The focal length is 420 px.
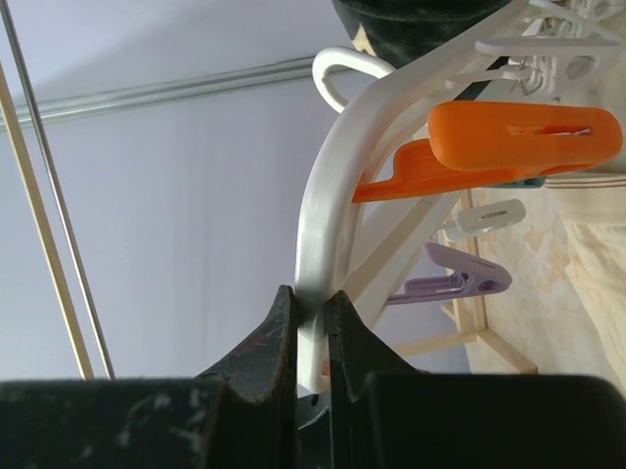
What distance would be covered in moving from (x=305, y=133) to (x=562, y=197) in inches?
22.78

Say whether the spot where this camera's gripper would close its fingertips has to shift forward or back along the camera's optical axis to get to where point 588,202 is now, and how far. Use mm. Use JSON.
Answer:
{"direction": "forward", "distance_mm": 208}

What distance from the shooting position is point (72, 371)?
0.81m

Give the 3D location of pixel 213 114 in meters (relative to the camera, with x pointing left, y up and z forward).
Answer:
(0.206, 0.250, 0.894)

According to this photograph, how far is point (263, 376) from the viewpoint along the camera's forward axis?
74 mm

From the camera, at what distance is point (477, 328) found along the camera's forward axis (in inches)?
24.62

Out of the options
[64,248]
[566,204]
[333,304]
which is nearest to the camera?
[333,304]

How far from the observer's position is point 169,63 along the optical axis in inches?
33.24

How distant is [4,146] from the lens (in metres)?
0.89

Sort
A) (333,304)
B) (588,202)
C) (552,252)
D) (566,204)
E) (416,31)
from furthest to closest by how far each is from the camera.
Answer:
(552,252) → (566,204) → (588,202) → (416,31) → (333,304)

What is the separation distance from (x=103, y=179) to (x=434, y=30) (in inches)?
29.77

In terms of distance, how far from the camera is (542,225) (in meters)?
0.43

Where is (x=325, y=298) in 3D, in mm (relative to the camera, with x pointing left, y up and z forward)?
(-4, -20, 129)

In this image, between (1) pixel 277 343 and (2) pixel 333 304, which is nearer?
(1) pixel 277 343

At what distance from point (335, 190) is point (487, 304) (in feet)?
1.84

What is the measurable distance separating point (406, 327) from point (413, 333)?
1.7 cm

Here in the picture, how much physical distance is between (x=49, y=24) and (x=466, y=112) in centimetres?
81.9

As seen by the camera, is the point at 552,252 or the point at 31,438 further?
the point at 552,252

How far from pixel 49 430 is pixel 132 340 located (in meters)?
0.87

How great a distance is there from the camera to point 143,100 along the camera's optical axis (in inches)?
35.05

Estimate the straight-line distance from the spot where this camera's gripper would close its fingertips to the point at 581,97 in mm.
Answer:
322

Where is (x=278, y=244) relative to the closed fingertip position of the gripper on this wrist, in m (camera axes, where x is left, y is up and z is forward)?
(0.070, 0.001, 0.690)

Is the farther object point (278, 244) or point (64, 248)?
point (278, 244)

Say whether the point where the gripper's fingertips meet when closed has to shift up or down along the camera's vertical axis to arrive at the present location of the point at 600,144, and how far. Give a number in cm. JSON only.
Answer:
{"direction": "up", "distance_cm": 5.4}

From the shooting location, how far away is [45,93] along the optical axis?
2.858 feet

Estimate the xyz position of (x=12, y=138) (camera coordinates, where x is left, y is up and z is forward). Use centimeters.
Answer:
(38.5, 12.3, 55.6)

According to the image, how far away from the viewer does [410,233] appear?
0.18 m
